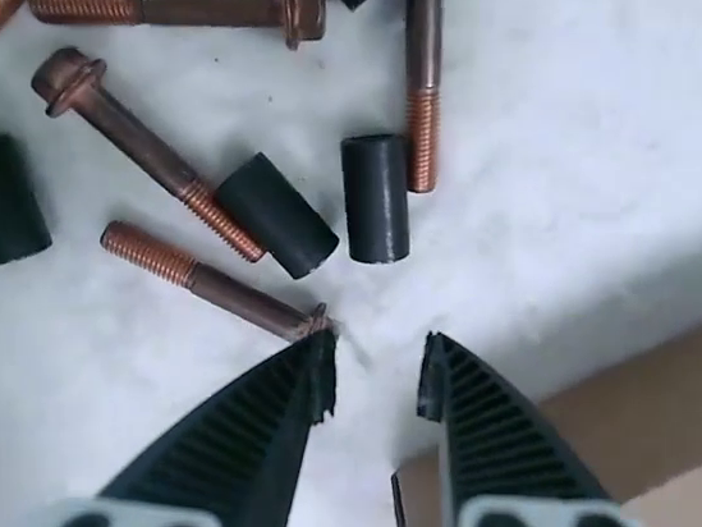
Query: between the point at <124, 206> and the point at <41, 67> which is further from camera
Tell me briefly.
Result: That's the point at <124, 206>.
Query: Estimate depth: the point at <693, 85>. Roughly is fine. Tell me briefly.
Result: Approximately 158 mm.
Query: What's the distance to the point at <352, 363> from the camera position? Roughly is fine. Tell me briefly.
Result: Estimated at 188 mm.
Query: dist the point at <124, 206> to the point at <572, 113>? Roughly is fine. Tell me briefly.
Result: Approximately 130 mm.
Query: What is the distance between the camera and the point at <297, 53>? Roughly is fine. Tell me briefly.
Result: Its depth is about 155 mm.
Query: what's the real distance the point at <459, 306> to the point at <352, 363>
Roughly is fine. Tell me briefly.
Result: That's roughly 39 mm.
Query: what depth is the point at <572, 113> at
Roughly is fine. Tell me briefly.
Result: It's roughly 161 mm from the lens.
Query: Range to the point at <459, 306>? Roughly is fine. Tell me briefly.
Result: It's 180 mm away.
